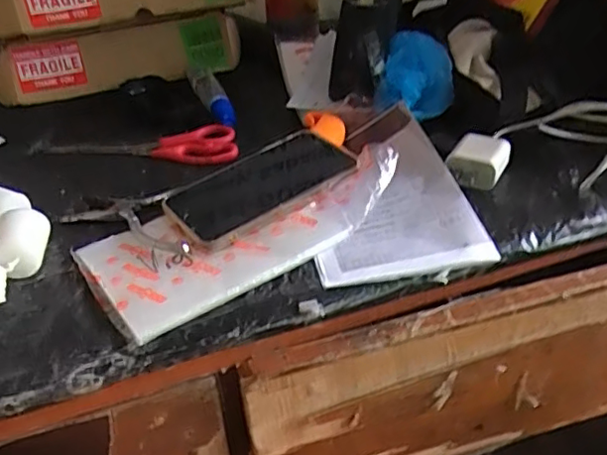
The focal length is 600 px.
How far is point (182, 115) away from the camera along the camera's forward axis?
0.618 m

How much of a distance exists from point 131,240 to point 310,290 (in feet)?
0.485

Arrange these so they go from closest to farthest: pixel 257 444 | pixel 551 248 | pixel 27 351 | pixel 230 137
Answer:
pixel 27 351 → pixel 257 444 → pixel 551 248 → pixel 230 137

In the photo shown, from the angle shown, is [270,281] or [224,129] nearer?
[270,281]

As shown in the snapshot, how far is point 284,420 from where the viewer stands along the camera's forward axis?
42.0 centimetres

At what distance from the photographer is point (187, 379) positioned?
396mm

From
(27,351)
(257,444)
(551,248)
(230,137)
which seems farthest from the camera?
(230,137)

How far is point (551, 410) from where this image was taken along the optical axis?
49.5cm

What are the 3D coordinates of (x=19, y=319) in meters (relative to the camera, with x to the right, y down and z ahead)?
(-0.196, 0.064, 0.400)

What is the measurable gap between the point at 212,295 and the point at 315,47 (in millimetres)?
446

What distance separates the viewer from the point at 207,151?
57.8 centimetres

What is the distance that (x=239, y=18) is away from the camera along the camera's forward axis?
0.775 meters

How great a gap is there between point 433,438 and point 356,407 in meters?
0.079

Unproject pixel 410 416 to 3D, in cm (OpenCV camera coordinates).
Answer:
(7.8, 14.0, 44.9)

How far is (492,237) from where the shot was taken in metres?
0.456

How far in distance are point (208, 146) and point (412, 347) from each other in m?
0.285

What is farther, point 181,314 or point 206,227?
point 206,227

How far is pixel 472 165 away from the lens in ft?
1.684

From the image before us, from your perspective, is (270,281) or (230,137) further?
(230,137)

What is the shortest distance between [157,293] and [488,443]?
0.292 m

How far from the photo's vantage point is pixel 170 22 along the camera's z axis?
73.3cm

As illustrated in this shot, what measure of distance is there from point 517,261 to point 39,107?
0.546m

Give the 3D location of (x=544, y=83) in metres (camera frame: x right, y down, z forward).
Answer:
(0.250, -0.150, 0.645)
